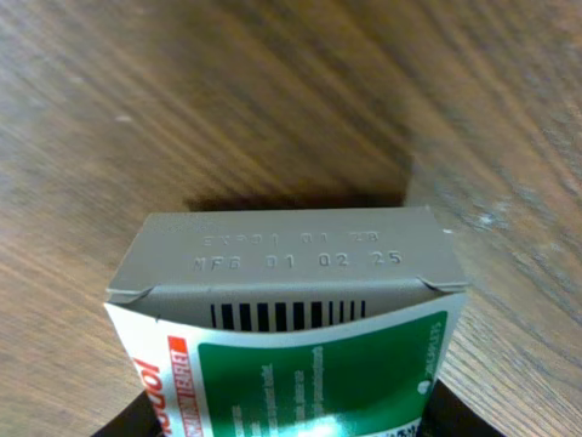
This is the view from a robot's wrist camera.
What's the straight distance from the spot at pixel (314, 196) over to the spot at pixel (150, 157)?
Options: 10 centimeters | 6 centimeters | 2 centimeters | 3 centimeters
Answer:
3 centimeters
is the spot at pixel (62, 358) behind the spot at pixel (314, 196) depth-wise
Options: No | Yes
Answer:
Yes
How far from the camera would you say the spot at pixel (150, 157) is?
Options: 2 centimeters | 7 centimeters | 4 centimeters
Answer:
7 centimeters
At what distance from the camera does the spot at pixel (26, 328) appear?
Options: 5 centimeters | 3 centimeters | 10 centimeters | 2 centimeters
Answer:
10 centimeters
